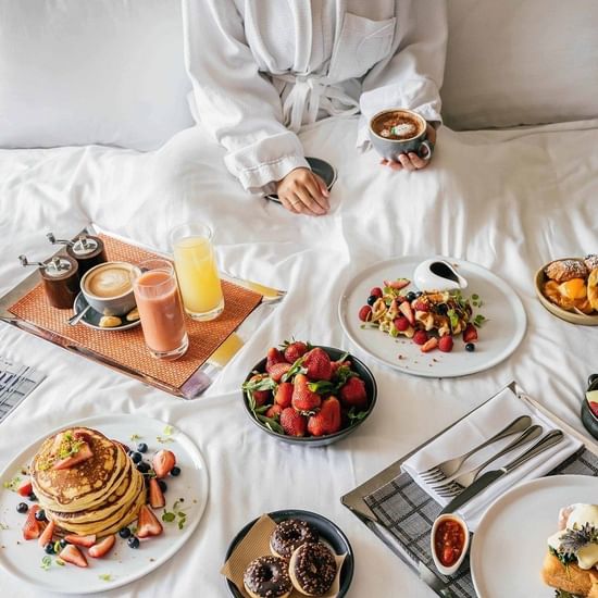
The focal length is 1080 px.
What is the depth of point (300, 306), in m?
1.666
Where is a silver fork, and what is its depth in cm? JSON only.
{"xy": [459, 461], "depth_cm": 137.8}
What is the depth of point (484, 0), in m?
2.044
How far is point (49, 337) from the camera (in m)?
1.647
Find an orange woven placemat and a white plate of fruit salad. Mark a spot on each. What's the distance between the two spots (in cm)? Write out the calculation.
Orange woven placemat: pixel (134, 337), depth ≈ 164.0 cm
White plate of fruit salad: pixel (432, 320), depth ≈ 158.0 cm
Gap in the image plane ≈ 44.7 cm
Depth gap = 164.0 - 158.0 = 6.0 cm
Distance = √(gap in the image plane² + depth gap²) = √(44.7² + 6.0²) = 45.1 cm
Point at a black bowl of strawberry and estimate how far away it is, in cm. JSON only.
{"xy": [309, 394], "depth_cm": 139.7}
